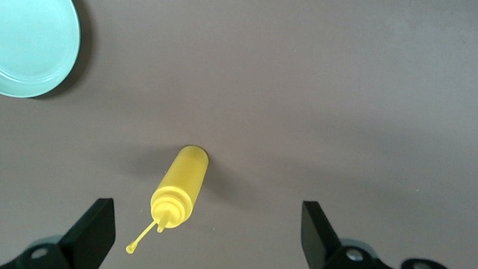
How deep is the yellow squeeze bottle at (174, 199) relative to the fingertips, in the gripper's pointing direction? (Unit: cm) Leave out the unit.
17.2
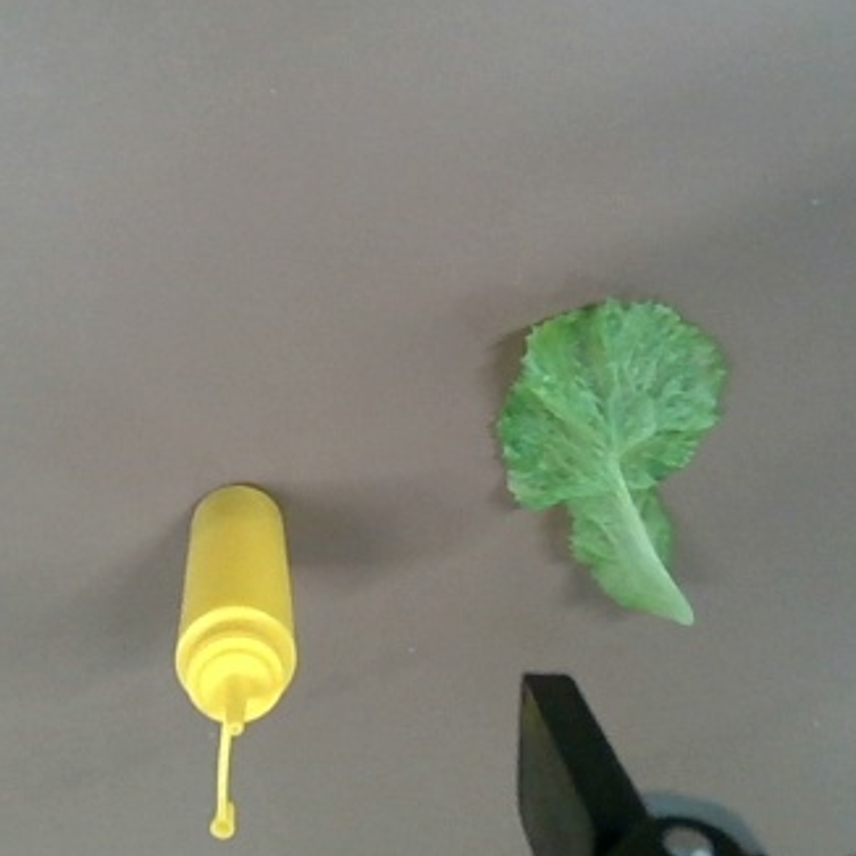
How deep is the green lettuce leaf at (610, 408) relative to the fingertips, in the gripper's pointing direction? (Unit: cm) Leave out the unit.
34.0
